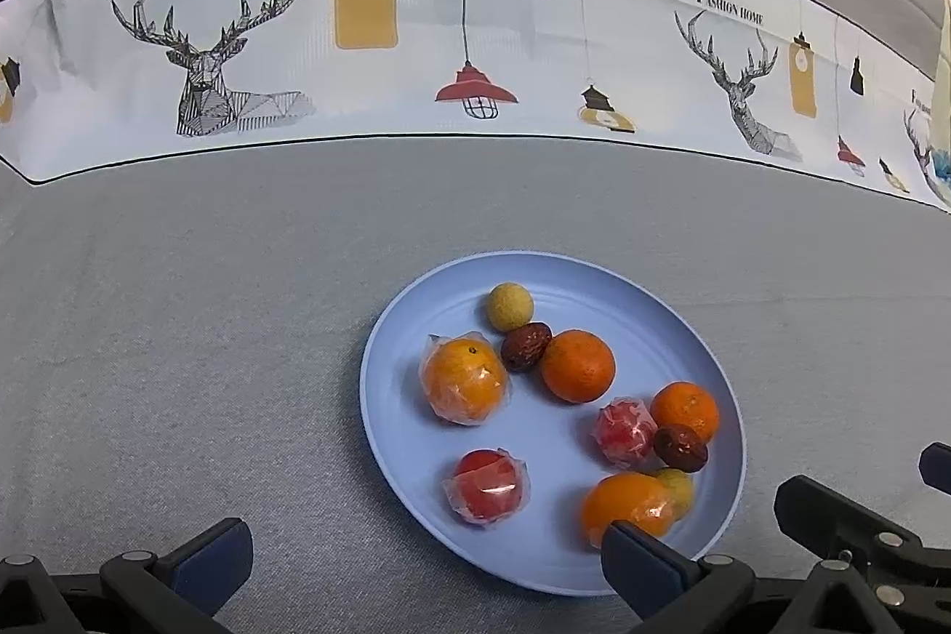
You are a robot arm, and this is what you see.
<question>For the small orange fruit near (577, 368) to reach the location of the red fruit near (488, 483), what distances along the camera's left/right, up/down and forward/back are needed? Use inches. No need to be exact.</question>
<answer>2 inches left, 2 inches down and 2 inches back</answer>
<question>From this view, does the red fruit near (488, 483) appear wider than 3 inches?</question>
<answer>Nope</answer>
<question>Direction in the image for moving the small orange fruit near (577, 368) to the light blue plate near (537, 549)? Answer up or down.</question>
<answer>Down</answer>
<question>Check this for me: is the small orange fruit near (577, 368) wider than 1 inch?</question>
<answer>Yep</answer>
